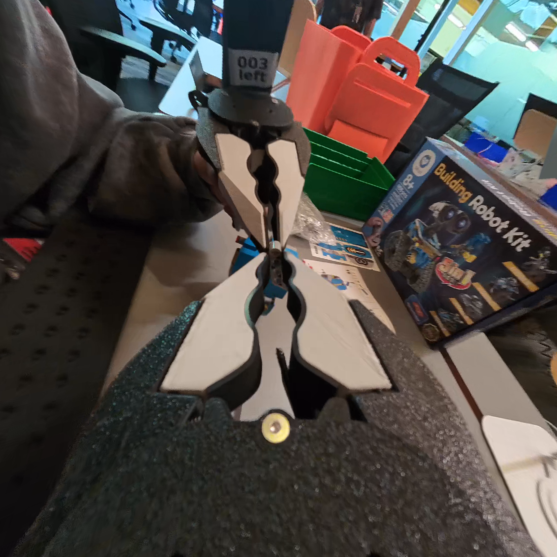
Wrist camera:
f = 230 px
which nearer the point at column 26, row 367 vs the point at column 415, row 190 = point at column 26, row 367
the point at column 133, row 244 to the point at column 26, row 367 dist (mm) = 162
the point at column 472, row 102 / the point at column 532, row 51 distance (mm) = 4496
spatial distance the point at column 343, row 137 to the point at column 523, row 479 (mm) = 764
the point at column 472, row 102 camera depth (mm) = 970
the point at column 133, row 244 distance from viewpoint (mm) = 301
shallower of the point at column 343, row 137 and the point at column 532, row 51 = point at column 343, row 137
